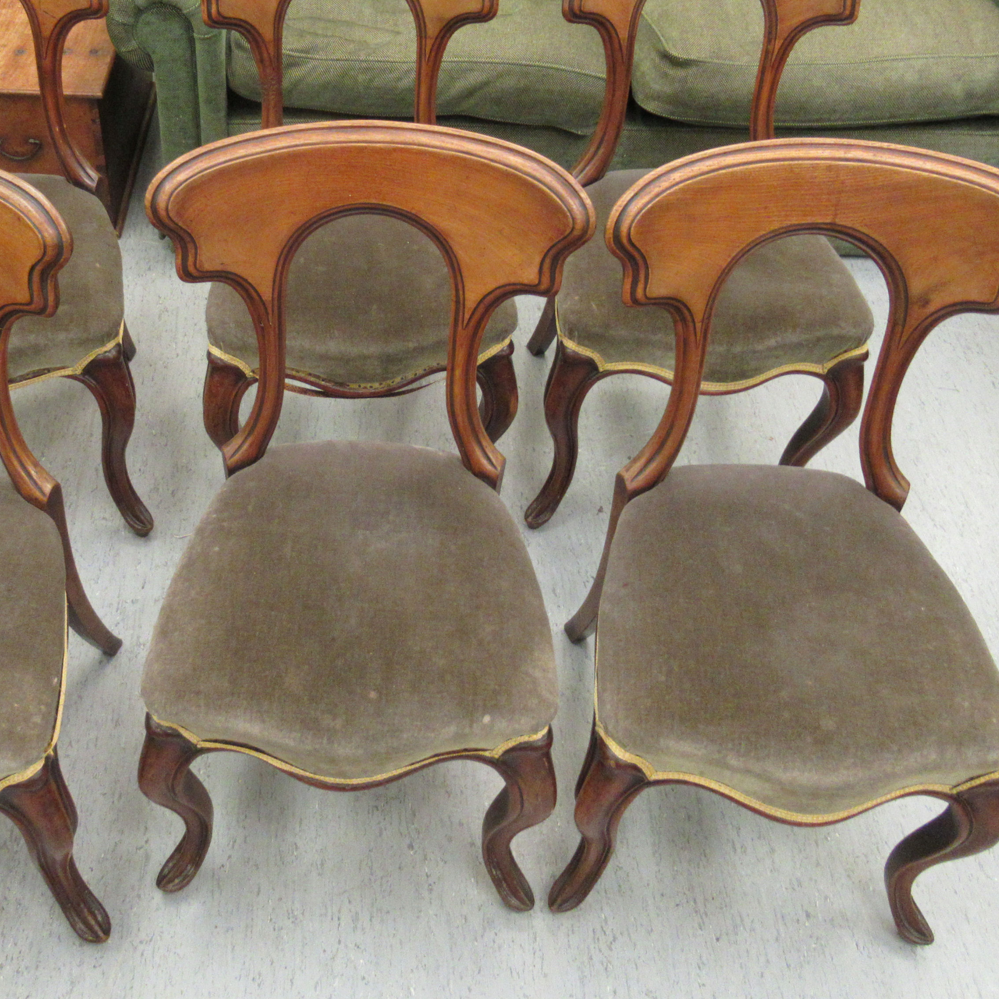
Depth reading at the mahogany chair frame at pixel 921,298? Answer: 5 ft.
